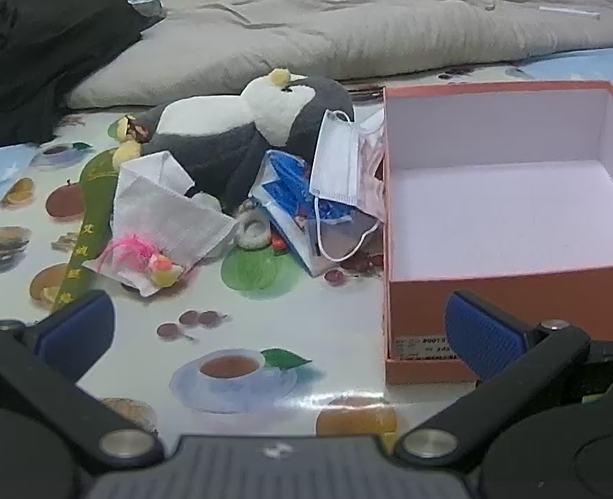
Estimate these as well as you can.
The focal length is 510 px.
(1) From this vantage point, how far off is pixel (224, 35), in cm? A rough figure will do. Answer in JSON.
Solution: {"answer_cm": 99}
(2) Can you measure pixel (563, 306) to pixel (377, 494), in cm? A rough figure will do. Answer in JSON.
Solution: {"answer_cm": 35}
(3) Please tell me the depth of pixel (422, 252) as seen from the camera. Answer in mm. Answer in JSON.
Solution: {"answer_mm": 548}
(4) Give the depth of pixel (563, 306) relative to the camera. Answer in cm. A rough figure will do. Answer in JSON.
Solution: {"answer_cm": 35}
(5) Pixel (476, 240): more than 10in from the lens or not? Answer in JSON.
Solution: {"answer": true}
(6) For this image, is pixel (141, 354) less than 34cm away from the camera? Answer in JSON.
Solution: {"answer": false}
